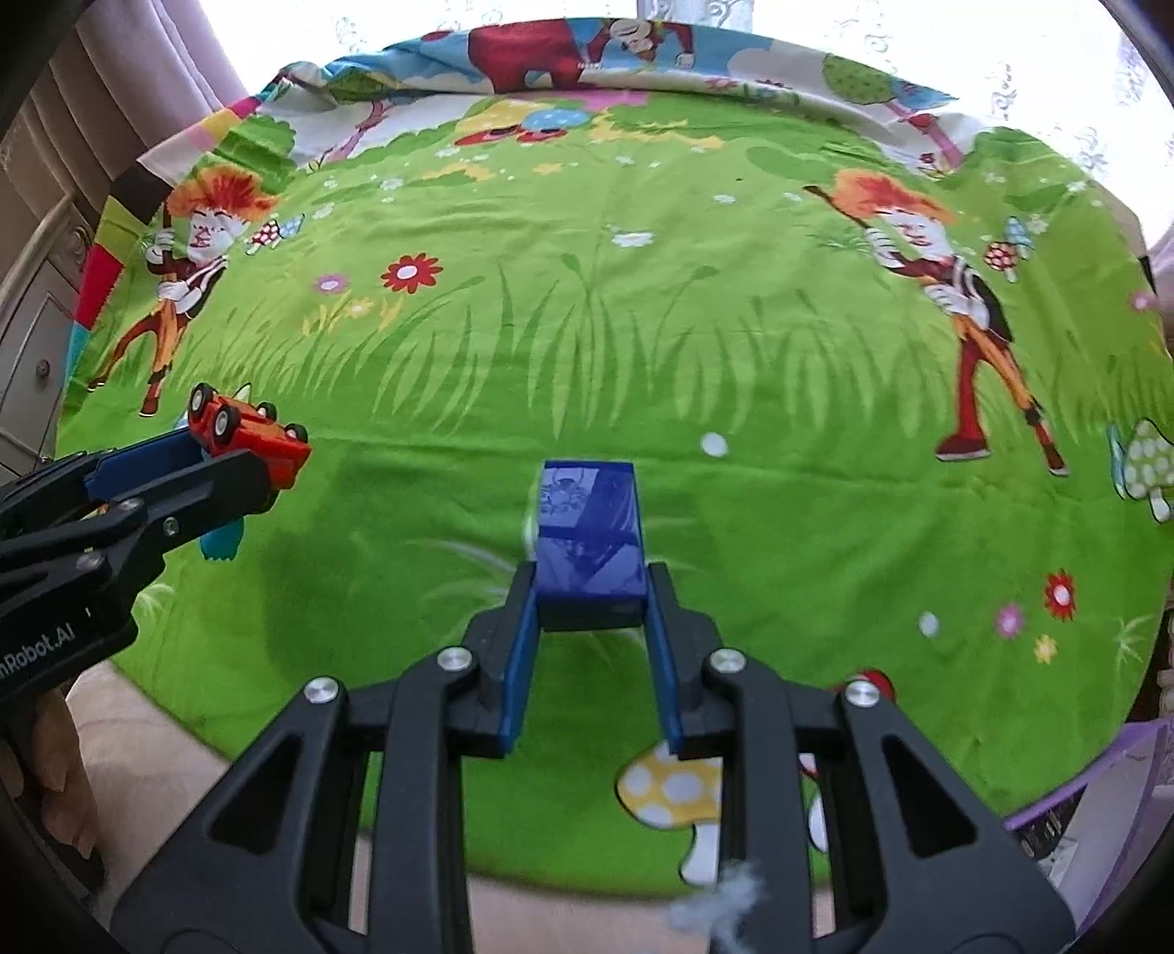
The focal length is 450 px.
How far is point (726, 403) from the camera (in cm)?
18.1
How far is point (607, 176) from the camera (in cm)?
25.4
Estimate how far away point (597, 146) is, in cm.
27.4
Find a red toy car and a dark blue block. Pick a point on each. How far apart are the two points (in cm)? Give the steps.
Red toy car: pixel (221, 422), depth ≈ 10.5 cm
Dark blue block: pixel (588, 581), depth ≈ 10.9 cm
Difference in the image plane ≈ 12.1 cm
Depth difference = 10.9 - 10.5 = 0.4 cm
Straight-line distance = √(difference in the image plane² + depth difference²) = √(12.1² + 0.4²) = 12.1 cm
